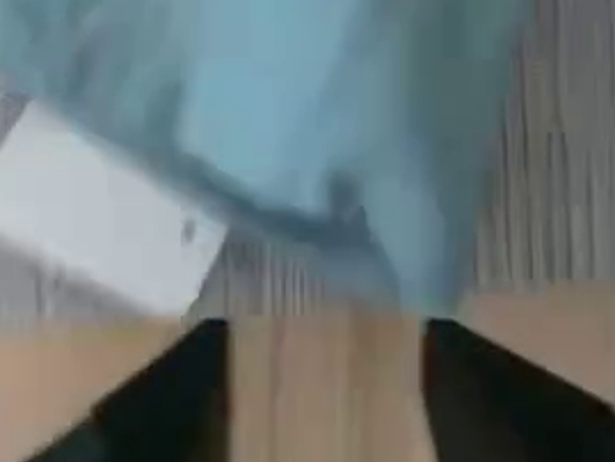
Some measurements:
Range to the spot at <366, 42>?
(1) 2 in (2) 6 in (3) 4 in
2
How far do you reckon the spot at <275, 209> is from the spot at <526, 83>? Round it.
2 in
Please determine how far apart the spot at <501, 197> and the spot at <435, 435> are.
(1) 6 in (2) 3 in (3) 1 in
2
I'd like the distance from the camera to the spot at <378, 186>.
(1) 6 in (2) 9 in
1
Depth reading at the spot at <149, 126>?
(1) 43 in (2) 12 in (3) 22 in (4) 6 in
4
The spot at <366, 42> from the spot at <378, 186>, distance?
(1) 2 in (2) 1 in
2
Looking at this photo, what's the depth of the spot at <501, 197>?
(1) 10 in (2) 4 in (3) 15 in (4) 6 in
4
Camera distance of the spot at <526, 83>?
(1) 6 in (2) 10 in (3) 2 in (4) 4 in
1
